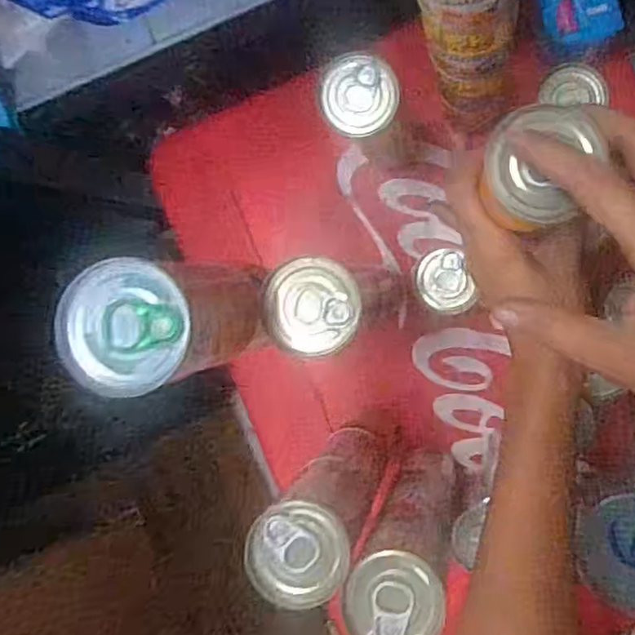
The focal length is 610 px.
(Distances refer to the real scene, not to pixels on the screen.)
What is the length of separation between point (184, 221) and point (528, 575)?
1.389 ft

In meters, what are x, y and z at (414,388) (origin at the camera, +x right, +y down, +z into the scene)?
(0.091, 0.063, 0.559)

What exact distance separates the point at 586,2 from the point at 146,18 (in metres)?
0.350

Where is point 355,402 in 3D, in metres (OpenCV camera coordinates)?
(0.039, 0.076, 0.573)

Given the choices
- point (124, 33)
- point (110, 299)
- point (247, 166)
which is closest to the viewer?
point (110, 299)

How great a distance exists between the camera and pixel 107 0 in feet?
1.582

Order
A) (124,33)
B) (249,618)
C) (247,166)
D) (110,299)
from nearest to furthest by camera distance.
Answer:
(110,299) → (124,33) → (247,166) → (249,618)

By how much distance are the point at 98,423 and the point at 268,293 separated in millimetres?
446

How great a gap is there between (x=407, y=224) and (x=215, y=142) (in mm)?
192

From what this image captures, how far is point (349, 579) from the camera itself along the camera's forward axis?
0.328 m

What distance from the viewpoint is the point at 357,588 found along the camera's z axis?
327 millimetres

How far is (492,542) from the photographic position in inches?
11.93

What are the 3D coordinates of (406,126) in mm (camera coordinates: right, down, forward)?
(80, -170, 524)

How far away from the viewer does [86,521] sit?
694mm

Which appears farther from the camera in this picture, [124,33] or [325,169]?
[325,169]

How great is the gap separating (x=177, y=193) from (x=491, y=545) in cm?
41.4

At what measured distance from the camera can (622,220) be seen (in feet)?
0.724

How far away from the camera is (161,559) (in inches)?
30.43

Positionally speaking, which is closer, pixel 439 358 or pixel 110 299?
pixel 110 299

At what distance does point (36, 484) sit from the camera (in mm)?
642

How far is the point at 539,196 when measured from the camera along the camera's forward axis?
0.260 m

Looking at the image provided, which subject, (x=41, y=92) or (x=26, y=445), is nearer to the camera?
(x=41, y=92)

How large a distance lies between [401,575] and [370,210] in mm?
324
